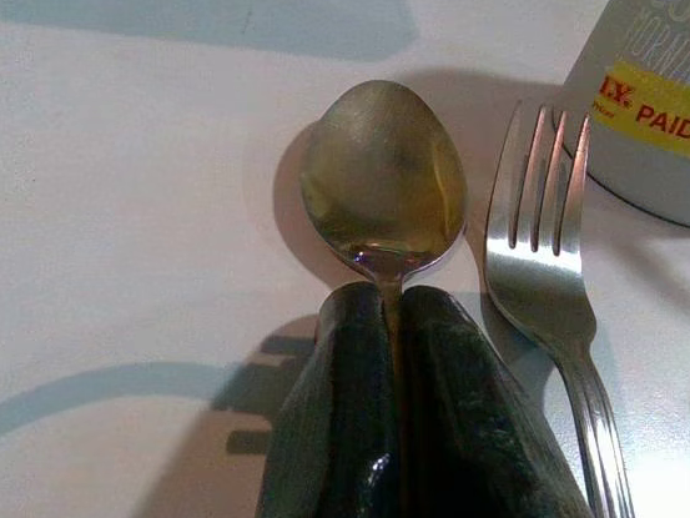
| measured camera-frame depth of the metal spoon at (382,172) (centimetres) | 13.0 |
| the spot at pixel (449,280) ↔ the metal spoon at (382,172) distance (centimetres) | 3.2 |
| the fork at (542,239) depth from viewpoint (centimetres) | 13.2 |
